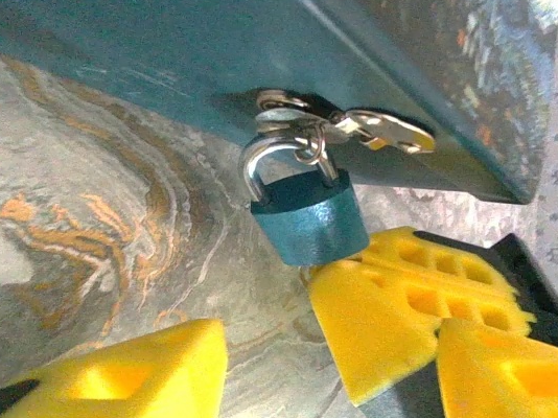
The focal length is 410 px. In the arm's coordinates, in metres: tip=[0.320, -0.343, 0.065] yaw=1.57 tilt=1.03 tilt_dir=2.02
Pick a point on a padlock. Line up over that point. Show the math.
Padlock: at (307, 218)
Going straight down, the gripper lands at: (192, 299)
Gap right in the picture ≈ -0.002 m
Gap up in the picture ≈ 0.028 m
Picture right, in the arm's axes = (cos(yaw), sin(yaw)) = (cos(1.57), sin(1.57)) = (0.001, 1.000)
Picture up, in the arm's axes = (-sin(yaw), cos(yaw)) = (-1.000, 0.001)
Move = gap right · picture right + gap up · picture up = -0.002 · (0.001, 1.000) + 0.028 · (-1.000, 0.001) = (-0.028, -0.002) m
New position = tip + move = (0.320, -0.343) + (-0.028, -0.002) = (0.292, -0.345) m
Length of the move = √((-0.028)² + (-0.002)²) = 0.028 m
Lined up before moving (within 0.02 m)? 0.028 ≥ 0.02, so no
